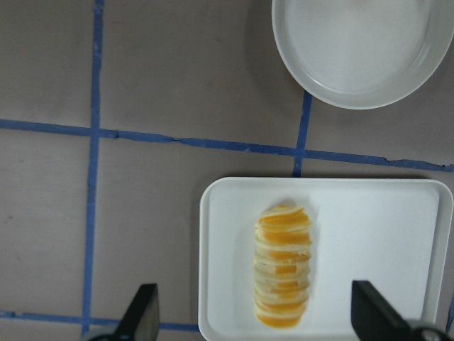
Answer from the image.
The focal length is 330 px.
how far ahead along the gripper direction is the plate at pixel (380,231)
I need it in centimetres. about 24.3 centimetres
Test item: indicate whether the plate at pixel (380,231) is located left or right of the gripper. right
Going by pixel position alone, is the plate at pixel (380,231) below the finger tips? no
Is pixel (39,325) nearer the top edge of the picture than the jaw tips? no
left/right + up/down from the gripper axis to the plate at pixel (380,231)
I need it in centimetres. right: 17.4 centimetres, down: 4.4 centimetres
